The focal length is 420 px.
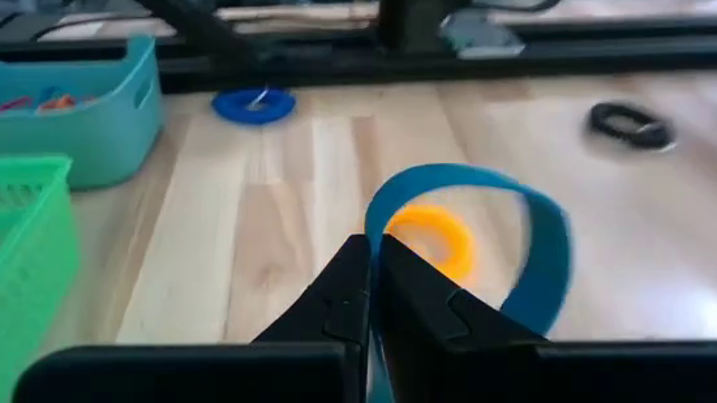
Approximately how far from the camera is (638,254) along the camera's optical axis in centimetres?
21.8

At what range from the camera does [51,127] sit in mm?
202

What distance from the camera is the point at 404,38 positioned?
0.326 metres

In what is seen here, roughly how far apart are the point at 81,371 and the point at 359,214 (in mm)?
204

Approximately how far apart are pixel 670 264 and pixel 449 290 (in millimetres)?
196

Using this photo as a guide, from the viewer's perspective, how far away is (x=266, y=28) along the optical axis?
370 millimetres

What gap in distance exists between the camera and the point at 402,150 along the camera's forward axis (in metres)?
0.278

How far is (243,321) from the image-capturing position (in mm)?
186

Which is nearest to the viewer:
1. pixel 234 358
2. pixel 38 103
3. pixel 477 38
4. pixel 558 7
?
pixel 234 358

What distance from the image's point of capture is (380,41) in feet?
1.137

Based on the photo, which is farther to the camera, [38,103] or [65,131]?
[38,103]

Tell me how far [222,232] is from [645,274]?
212mm

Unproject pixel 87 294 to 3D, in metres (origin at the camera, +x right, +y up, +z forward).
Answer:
(-0.127, -0.043, 0.193)

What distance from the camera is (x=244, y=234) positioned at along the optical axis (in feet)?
0.729

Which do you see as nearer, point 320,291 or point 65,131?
point 320,291

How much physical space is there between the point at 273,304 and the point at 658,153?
26.1 centimetres

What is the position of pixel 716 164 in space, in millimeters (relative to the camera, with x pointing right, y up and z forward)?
(223, 23, 270)
